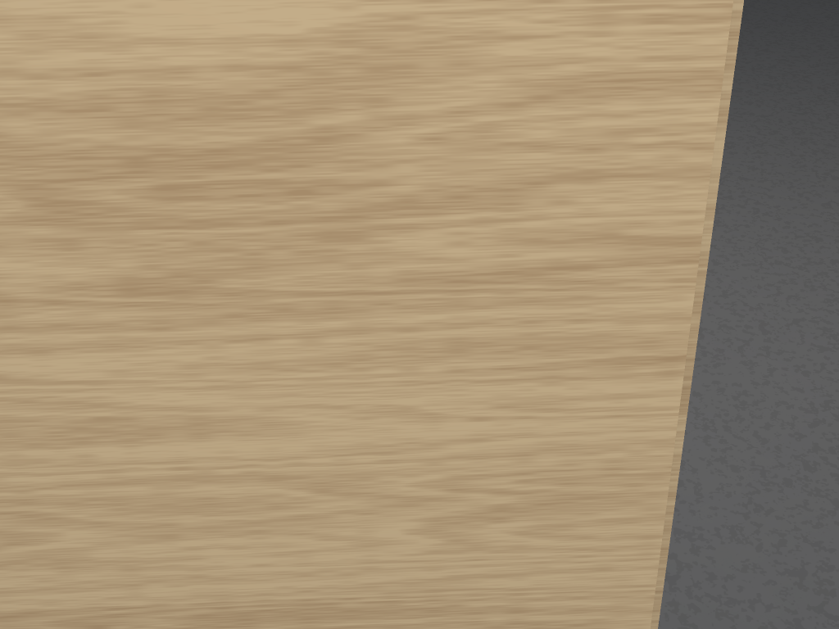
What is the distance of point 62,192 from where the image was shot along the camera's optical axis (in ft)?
1.676

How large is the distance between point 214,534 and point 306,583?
0.061 m

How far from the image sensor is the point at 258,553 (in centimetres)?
62.6

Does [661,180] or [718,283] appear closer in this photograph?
[661,180]

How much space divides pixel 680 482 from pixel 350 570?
557 mm

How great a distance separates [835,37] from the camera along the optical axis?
2275mm

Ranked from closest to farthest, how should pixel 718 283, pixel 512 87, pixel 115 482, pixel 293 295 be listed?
pixel 512 87 → pixel 293 295 → pixel 115 482 → pixel 718 283

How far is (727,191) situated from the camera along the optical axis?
1671mm

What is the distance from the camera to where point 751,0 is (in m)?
2.498

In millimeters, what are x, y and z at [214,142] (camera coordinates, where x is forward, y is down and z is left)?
(502, -75, 89)

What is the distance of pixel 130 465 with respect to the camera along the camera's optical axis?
0.591 metres

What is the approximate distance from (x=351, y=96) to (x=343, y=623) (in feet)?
1.033

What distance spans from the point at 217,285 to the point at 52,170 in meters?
0.090

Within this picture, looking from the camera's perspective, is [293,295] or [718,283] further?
[718,283]

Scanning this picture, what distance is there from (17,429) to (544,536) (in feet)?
0.923

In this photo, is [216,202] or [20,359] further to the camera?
[20,359]

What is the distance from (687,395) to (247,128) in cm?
26.0

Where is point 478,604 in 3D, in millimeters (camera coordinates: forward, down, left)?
(653, 165, -33)

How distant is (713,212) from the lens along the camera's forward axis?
0.535m

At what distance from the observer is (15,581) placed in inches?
24.74

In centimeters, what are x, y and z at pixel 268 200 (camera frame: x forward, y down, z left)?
(51.7, -5.1, 6.8)

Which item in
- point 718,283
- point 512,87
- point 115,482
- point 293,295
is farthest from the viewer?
point 718,283

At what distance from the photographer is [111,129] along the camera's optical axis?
1.630 ft
